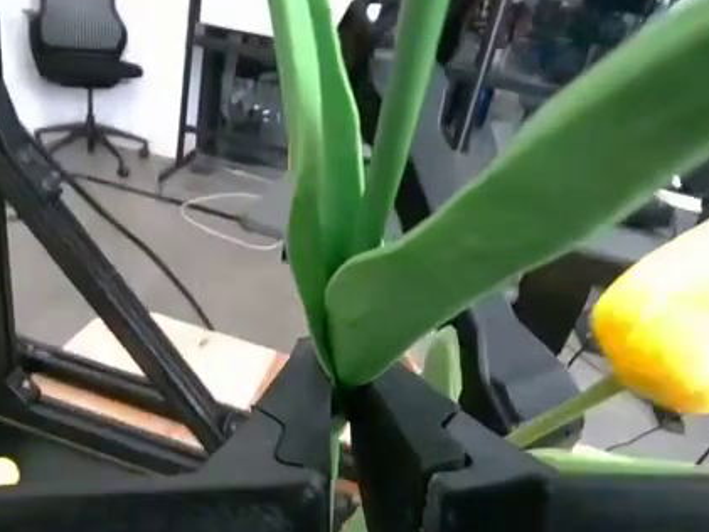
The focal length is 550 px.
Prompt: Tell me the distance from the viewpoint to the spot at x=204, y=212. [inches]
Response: 106.1 in

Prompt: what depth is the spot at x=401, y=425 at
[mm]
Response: 71 mm

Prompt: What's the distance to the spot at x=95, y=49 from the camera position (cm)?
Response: 277.8 cm

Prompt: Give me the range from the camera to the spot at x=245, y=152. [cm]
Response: 318.5 cm

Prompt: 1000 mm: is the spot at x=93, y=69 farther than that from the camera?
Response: Yes

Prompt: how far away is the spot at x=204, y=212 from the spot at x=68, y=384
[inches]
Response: 91.7 in

